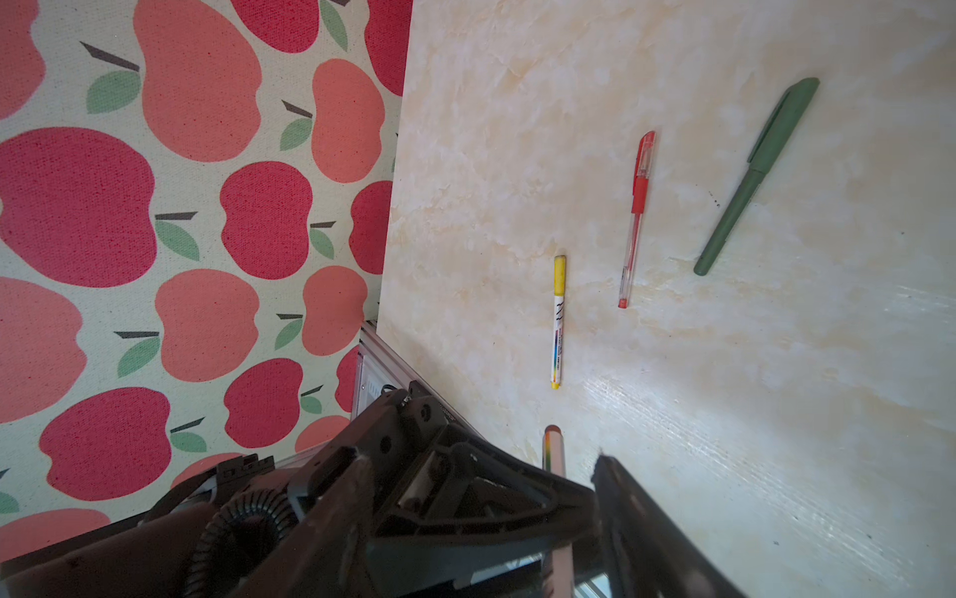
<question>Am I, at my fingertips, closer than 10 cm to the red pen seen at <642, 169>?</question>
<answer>no</answer>
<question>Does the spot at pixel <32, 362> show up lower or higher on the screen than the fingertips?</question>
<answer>higher</answer>
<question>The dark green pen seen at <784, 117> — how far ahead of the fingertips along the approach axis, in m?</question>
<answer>0.198 m</answer>
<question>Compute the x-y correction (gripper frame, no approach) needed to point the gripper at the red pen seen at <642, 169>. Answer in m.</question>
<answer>0.145 m to the right, 0.043 m up</answer>
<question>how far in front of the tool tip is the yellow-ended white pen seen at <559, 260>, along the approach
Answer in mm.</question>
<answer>280 mm</answer>
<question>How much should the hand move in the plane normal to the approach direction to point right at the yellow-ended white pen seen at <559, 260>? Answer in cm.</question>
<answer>8.4 cm to the right, 5.0 cm down</answer>
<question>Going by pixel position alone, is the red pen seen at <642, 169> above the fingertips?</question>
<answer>yes</answer>
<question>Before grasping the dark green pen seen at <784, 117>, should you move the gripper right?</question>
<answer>yes</answer>
